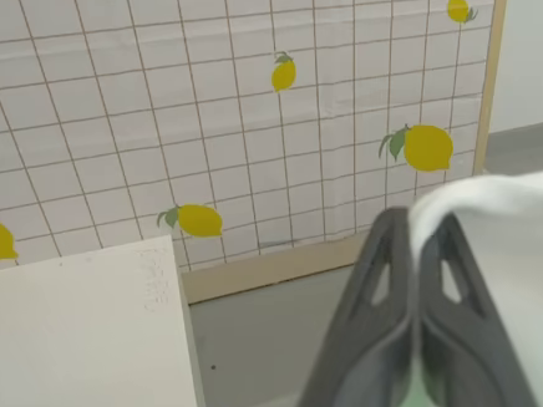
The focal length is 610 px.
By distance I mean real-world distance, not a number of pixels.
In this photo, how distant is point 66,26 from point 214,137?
201 mm

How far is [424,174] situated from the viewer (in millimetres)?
869

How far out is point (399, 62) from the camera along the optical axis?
751mm

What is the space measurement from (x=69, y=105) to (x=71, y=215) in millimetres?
150

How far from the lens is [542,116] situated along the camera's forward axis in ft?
3.54

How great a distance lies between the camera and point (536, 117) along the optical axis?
107.7 cm

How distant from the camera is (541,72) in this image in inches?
40.09

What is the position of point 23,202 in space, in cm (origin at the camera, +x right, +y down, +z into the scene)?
(-27.9, -0.3, 75.5)

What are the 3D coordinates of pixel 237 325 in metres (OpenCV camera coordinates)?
(-0.047, 0.175, 0.901)

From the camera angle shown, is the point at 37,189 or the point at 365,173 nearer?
the point at 37,189

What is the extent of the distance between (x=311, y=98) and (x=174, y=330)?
316 millimetres

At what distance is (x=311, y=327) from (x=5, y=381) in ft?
1.24

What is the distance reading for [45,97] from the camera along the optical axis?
685mm

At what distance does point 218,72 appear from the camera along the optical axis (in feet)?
2.33

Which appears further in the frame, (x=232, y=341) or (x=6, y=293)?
(x=232, y=341)

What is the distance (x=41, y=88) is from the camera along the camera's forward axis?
0.68 meters

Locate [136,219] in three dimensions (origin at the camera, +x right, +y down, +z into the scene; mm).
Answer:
(-166, 19, 807)

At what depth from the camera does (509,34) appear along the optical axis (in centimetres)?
95.3

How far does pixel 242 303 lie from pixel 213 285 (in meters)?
0.06

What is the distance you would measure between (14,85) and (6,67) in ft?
0.06
